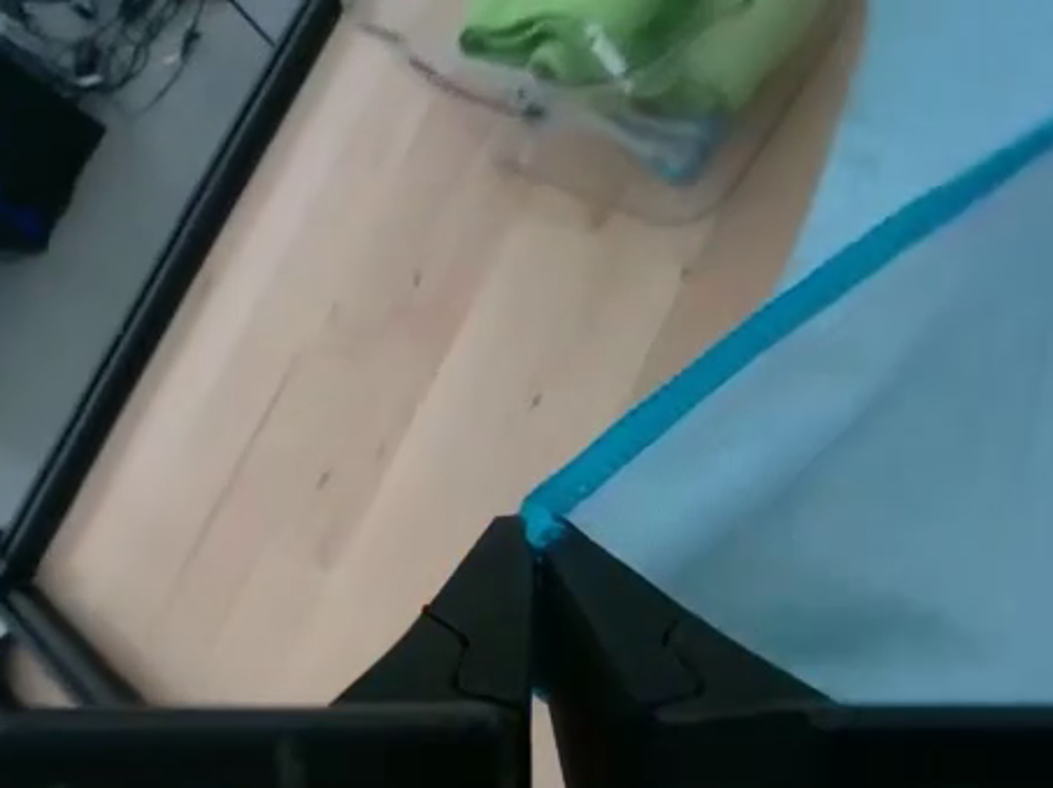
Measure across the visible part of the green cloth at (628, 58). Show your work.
True size ≈ 12.8 cm
Edge pixels: (470, 58), (784, 58)
Apparent size = 784 - 470 = 314 px
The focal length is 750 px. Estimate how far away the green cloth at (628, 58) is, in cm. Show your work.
Depth = focal length · true size / apparent size = 750 · 12.8 / 314 = 30.6 cm
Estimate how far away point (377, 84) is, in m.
0.45
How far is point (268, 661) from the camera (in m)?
0.36
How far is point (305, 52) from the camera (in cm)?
48.6
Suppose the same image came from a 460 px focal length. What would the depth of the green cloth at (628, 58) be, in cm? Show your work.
Depth = focal length · true size / apparent size = 460 · 12.8 / 314 = 18.8 cm
